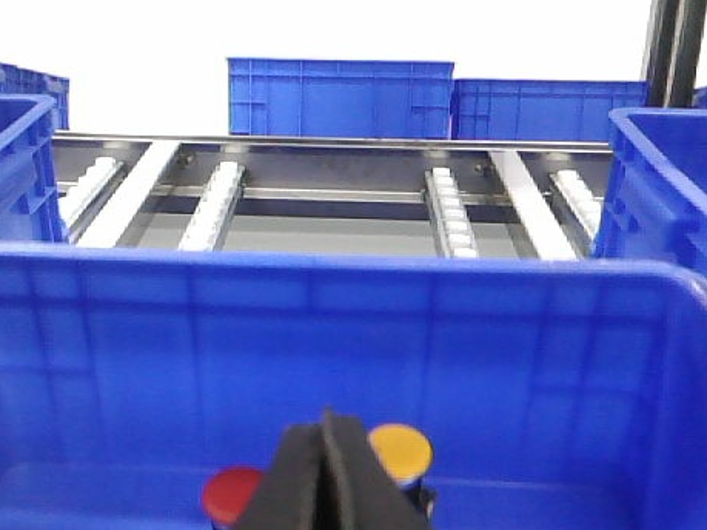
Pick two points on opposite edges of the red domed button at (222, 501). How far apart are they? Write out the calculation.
Actual size ≈ 3.4 cm
Opposite edges: (211, 520), (243, 466)
Apparent size = √((243 - 211)² + (520 - 466)²) = 63 px
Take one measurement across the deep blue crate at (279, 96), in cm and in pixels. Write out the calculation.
Actual size ≈ 42.4 cm
Opposite edges: (229, 96), (448, 100)
Apparent size = √((448 - 229)² + (100 - 96)²) = 219 px
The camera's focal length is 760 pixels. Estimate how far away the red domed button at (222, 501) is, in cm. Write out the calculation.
Depth = focal length · actual size / apparent size = 760 · 3.4 / 63 = 41.0 cm
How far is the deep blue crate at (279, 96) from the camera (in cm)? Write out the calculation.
Depth = focal length · actual size / apparent size = 760 · 42.4 / 219 = 147.1 cm
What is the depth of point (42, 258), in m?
0.436
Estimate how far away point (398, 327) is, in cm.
44.2
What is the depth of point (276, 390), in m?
0.468
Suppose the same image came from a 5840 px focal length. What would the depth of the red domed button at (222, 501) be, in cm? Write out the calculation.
Depth = focal length · actual size / apparent size = 5840 · 3.4 / 63 = 315.2 cm
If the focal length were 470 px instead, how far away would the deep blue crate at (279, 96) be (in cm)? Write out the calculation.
Depth = focal length · actual size / apparent size = 470 · 42.4 / 219 = 91.0 cm
